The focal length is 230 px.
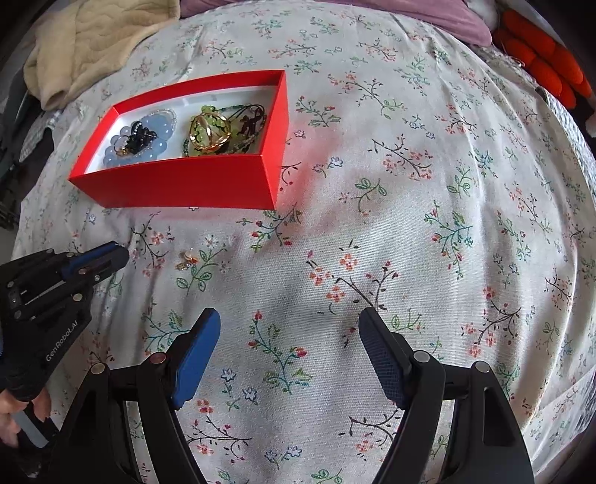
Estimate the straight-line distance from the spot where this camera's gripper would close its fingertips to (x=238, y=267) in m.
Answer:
0.046

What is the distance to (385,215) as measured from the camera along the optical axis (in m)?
0.139

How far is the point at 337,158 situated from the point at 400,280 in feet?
0.325

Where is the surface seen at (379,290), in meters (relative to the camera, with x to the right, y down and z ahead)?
(0.052, 0.023, 0.128)

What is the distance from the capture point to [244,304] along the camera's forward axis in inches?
5.30

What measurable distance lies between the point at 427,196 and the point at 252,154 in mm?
124

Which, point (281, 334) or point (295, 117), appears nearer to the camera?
point (281, 334)

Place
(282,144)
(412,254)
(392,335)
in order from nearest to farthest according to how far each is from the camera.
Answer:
1. (392,335)
2. (412,254)
3. (282,144)

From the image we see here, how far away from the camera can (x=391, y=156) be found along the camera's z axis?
0.158 m

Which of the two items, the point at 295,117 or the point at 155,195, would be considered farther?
the point at 295,117

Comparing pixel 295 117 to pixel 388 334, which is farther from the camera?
pixel 295 117

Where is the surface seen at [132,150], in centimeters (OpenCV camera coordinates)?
(-12.5, -8.0, 13.6)

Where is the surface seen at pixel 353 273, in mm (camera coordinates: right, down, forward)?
(37, 12, 133)

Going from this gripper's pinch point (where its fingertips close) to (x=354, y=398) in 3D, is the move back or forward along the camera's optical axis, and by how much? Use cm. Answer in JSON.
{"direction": "back", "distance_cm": 1.9}

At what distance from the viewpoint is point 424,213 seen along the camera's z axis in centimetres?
14.0

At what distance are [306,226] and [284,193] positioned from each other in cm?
3.3

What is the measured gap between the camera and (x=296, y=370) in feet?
0.392

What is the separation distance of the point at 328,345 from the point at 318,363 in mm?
12

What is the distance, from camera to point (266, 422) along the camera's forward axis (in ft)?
0.359

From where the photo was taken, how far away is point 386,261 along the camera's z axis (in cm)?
13.2

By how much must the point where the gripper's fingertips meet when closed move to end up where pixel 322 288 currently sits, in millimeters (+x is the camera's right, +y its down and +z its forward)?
(17, -15, 3)

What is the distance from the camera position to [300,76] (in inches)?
7.57

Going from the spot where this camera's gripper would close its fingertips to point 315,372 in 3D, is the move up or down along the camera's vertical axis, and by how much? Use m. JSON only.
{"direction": "down", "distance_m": 0.032}

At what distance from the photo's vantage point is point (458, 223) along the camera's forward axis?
0.135m

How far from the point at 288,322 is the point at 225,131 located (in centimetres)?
12.6

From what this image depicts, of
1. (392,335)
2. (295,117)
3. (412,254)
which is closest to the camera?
(392,335)

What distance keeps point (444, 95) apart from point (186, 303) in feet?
1.068
